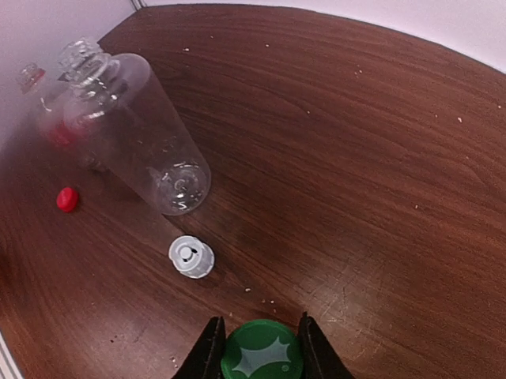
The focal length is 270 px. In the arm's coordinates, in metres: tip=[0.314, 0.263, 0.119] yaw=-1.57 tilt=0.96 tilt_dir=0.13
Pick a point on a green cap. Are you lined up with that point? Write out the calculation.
Green cap: pixel (262, 349)
Going straight down, the gripper lands at: (261, 331)
Error right in the image ~ 0.002 m
Error up in the image ~ -0.007 m
Image right, in the arm's axes = (cos(yaw), sin(yaw)) = (cos(-1.57), sin(-1.57)) = (0.001, -1.000)
Image up, in the arm's axes = (-sin(yaw), cos(yaw)) = (1.000, 0.001)
Move = error right * image right + error up * image up = 0.002 * (0.001, -1.000) + (-0.007) * (1.000, 0.001) = (-0.007, -0.002) m
New position = tip + move = (0.314, 0.263) + (-0.007, -0.002) = (0.307, 0.261) m
Distance to move = sqrt((-0.007)**2 + (-0.002)**2) = 0.007 m
Lined up (within 0.02 m)? 0.007 < 0.02, so yes
